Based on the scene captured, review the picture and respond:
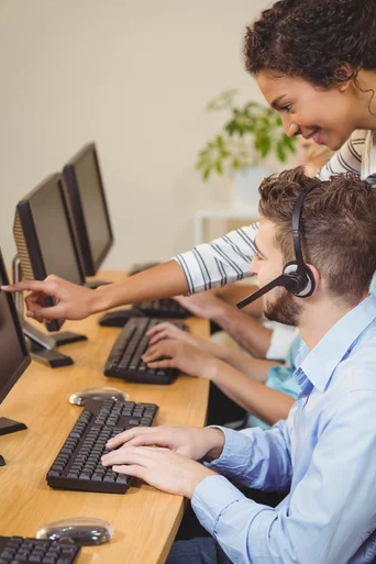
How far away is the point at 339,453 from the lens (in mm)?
1216

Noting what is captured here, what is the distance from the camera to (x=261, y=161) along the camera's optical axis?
3778 mm

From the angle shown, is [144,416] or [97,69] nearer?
[144,416]

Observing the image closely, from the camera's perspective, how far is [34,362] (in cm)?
209

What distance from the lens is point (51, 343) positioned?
218 cm

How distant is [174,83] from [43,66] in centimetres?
60

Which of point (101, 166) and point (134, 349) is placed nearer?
point (134, 349)

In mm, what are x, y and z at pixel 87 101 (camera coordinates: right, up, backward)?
(-456, 818, -3825)

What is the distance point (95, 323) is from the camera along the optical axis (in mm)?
2409

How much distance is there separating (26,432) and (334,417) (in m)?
0.68

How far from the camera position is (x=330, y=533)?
121 cm

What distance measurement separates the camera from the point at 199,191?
3.91 metres

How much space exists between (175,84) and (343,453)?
9.23 ft

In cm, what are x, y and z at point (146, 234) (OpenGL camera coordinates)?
(-20, 22, -398)

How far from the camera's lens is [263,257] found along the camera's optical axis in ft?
4.80

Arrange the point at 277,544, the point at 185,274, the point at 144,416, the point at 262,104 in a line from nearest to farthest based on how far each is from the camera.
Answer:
the point at 277,544 < the point at 144,416 < the point at 185,274 < the point at 262,104

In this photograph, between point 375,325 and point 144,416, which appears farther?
point 144,416

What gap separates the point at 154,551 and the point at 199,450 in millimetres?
308

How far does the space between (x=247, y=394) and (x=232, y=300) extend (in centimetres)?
77

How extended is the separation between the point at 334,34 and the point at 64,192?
957 millimetres

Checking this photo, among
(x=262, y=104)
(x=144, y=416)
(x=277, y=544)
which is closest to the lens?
(x=277, y=544)

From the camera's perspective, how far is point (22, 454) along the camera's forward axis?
156 cm

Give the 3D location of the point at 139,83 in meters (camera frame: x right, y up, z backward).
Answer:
(-0.22, 0.89, -3.78)
